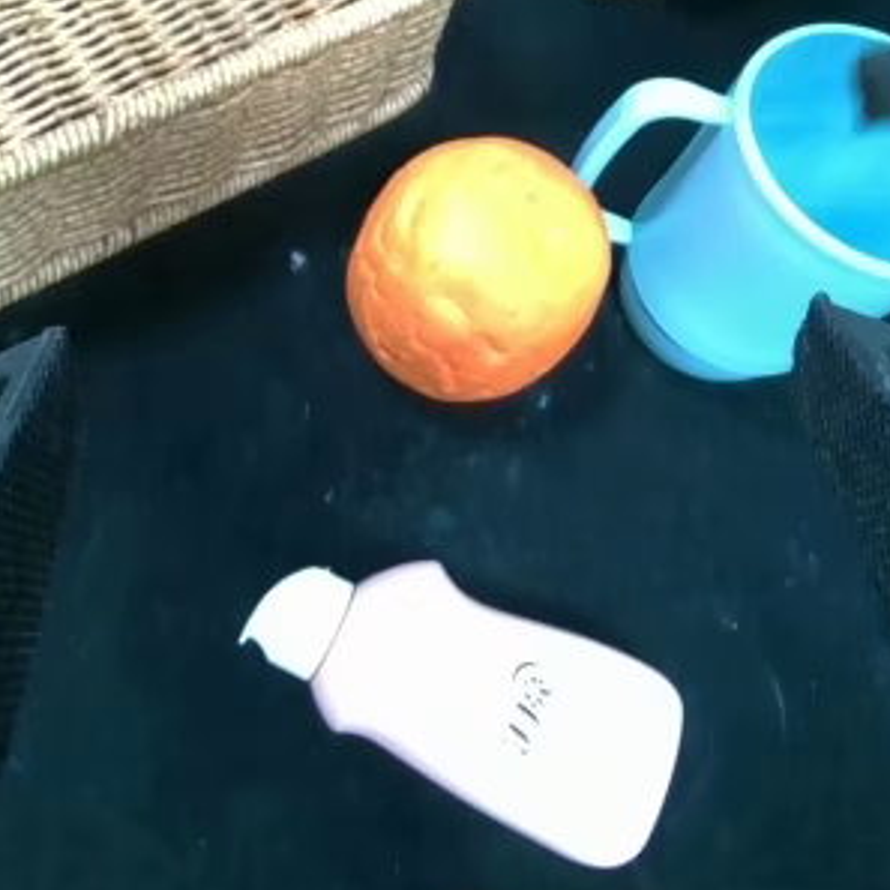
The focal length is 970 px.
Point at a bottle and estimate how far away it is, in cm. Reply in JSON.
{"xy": [513, 708], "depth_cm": 24.7}
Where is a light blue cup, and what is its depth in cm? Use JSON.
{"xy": [741, 220], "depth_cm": 25.2}
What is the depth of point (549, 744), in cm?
24.6
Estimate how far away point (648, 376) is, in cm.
32.4
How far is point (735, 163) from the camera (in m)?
0.247
